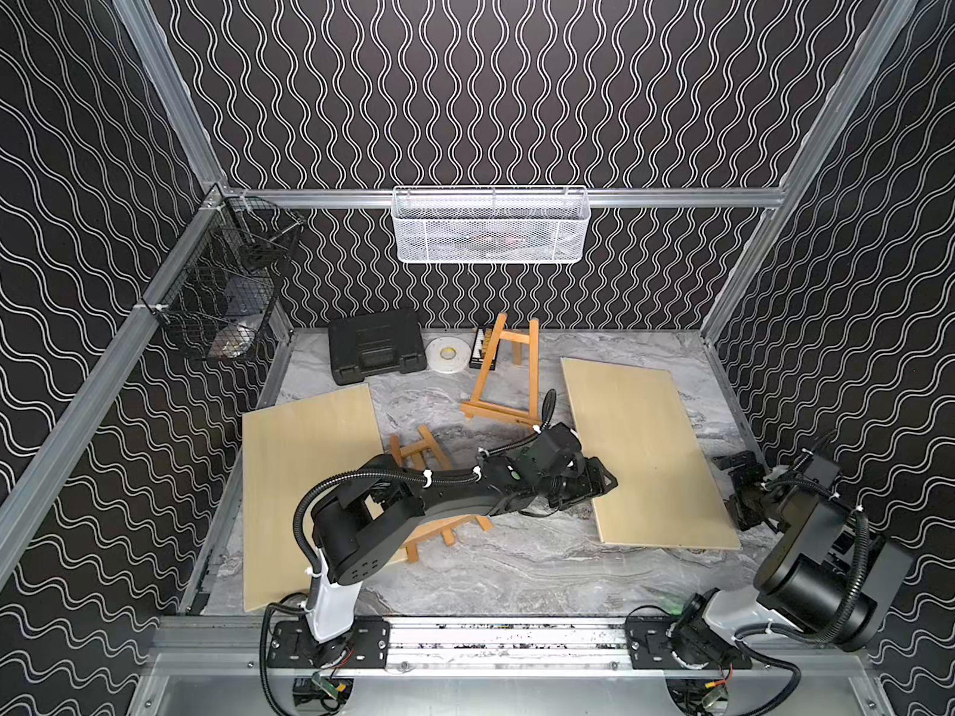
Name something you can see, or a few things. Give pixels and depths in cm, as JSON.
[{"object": "aluminium base rail", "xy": [570, 666], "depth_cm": 75.2}, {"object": "black wire mesh basket", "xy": [216, 298], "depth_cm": 95.8}, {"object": "small black tray box", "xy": [476, 351], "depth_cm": 116.1}, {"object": "white tape roll", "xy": [445, 355], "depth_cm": 116.9}, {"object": "black plastic tool case", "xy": [363, 346], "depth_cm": 113.4}, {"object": "white wire mesh basket", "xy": [514, 225], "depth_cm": 104.1}]
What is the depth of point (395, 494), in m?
0.53
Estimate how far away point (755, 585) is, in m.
0.49
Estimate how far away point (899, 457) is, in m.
0.69
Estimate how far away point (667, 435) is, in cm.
103.0
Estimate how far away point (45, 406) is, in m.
0.56
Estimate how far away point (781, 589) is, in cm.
45.9
